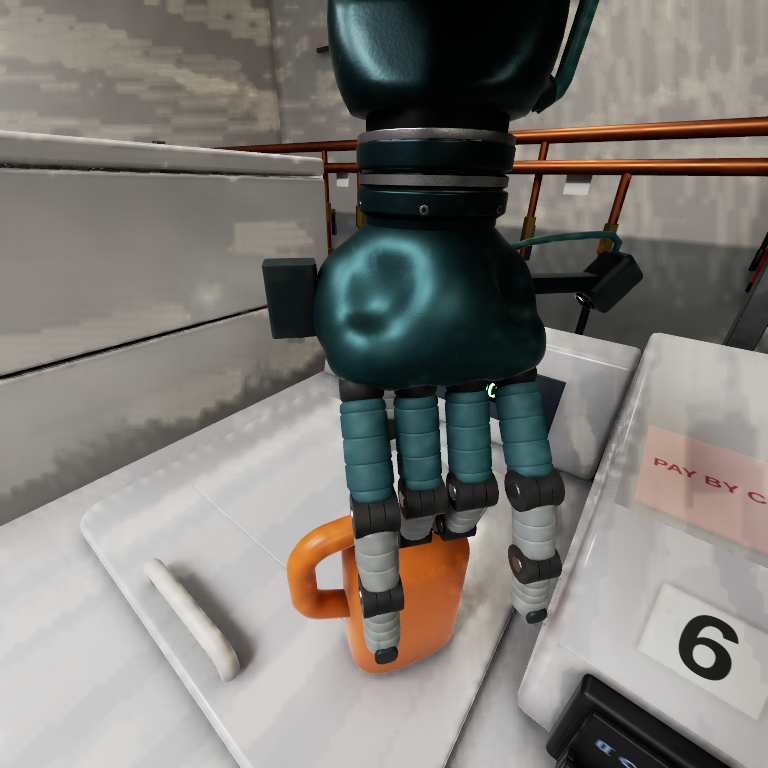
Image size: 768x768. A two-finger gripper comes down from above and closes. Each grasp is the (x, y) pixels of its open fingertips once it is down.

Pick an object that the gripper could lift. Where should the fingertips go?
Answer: [[168, 637], [211, 601]]

